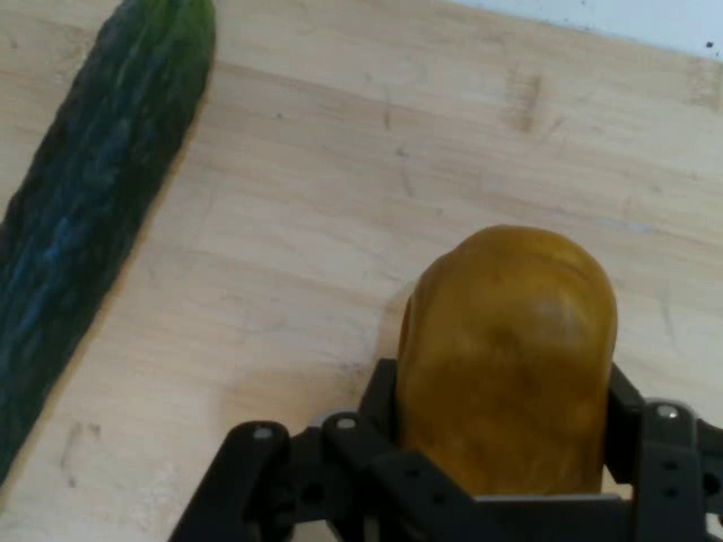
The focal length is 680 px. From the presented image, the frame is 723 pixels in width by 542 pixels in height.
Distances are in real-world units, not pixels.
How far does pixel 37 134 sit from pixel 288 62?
0.334 ft

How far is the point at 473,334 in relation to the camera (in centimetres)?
14.9

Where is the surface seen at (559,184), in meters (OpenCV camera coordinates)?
(0.073, -0.032, 0.255)

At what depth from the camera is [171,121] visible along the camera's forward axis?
0.799 ft

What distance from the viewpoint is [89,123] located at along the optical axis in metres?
0.227

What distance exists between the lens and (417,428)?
0.155m

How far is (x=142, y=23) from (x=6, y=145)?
3.09 inches

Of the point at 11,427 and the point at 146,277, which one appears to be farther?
the point at 146,277

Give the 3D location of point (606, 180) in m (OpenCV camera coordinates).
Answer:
(0.090, -0.033, 0.254)

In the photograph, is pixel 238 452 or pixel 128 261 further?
pixel 128 261

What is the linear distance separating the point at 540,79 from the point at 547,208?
53 millimetres

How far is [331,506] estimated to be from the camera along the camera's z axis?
13.0 cm

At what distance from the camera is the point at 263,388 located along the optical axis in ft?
0.786

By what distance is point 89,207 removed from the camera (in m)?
0.224

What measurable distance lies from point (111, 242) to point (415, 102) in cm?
12.4

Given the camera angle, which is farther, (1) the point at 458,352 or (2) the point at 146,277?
(2) the point at 146,277

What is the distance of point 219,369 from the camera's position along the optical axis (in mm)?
242
